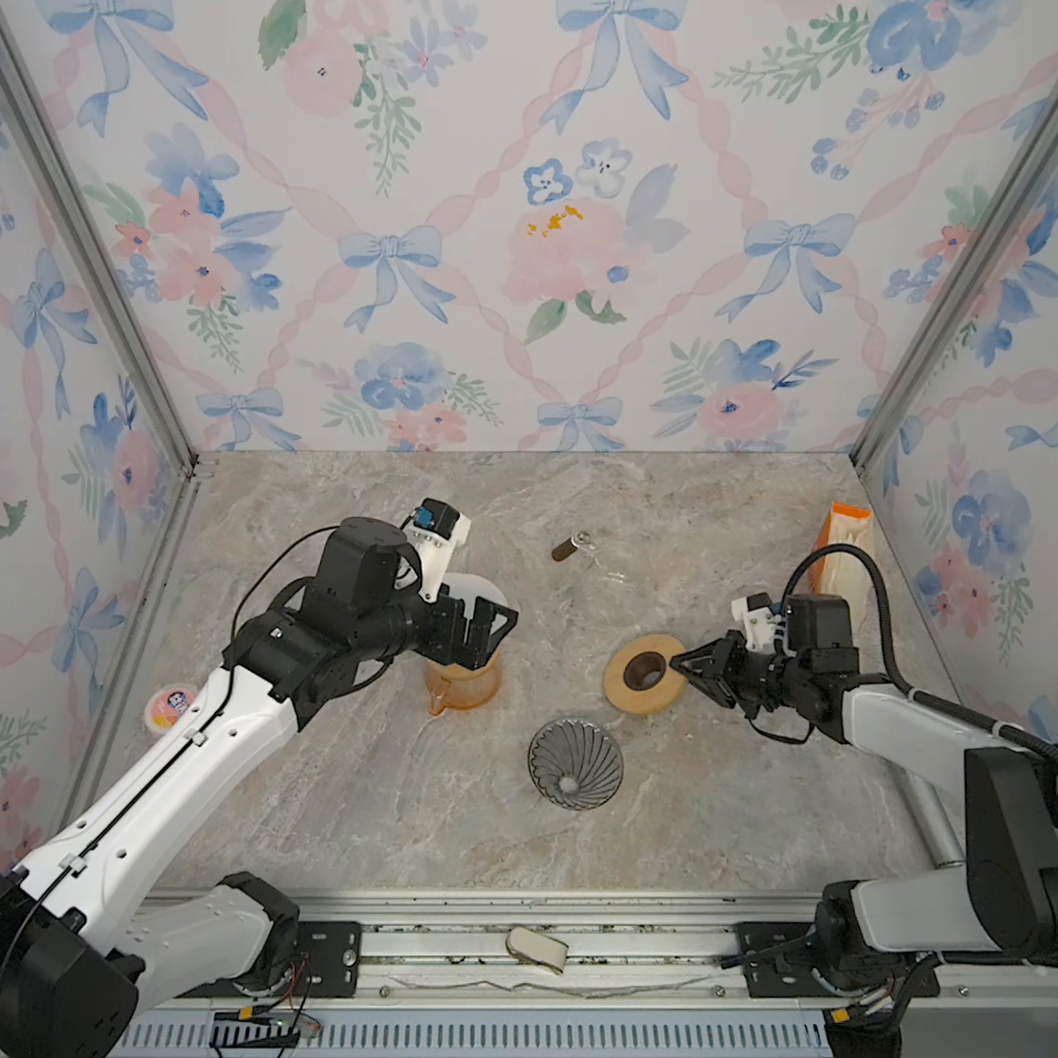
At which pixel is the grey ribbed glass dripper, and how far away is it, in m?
(575, 762), 0.858 m
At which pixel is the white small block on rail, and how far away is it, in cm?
(533, 946), 74.1 cm
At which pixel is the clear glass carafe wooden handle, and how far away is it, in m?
(567, 545), 1.011 m
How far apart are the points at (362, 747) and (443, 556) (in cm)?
36.2
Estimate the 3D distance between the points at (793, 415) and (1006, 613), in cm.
44.1
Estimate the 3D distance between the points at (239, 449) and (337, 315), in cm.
33.4
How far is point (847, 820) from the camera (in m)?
0.854
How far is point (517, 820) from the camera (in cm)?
84.8
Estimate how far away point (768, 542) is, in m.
1.120
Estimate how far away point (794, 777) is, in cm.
88.3
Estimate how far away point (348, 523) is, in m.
0.585
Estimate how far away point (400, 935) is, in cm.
78.5
